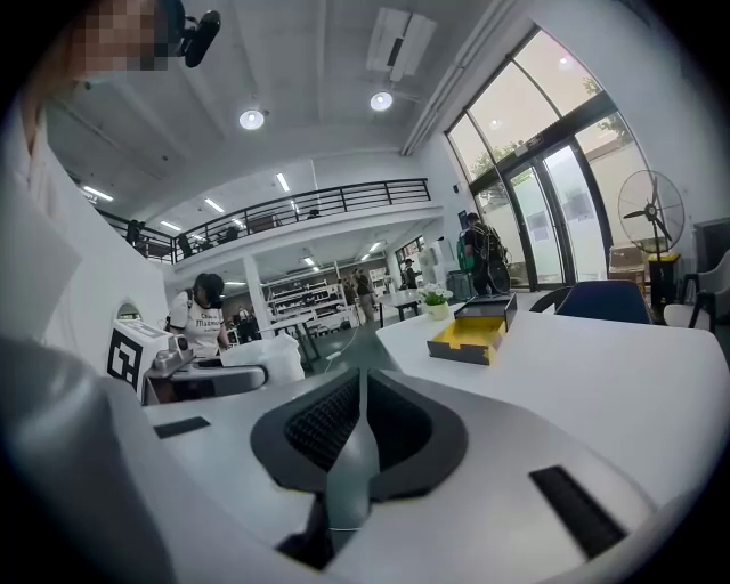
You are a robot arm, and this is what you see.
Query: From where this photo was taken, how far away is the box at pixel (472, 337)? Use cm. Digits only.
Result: 53.0
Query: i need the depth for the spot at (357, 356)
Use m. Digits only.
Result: 2.512
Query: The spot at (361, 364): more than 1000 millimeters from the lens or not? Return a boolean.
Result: true
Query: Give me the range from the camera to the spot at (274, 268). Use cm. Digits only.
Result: 583.2
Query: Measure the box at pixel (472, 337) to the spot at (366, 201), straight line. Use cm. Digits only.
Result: 452.5
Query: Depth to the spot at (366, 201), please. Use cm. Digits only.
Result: 434.1
